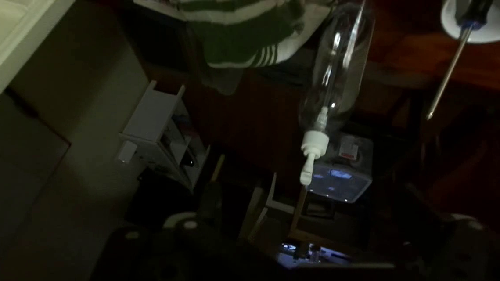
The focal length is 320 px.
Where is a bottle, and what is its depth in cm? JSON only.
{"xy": [325, 106], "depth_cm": 40.5}
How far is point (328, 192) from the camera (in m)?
2.06
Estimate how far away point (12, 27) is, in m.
0.47
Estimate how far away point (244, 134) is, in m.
3.06
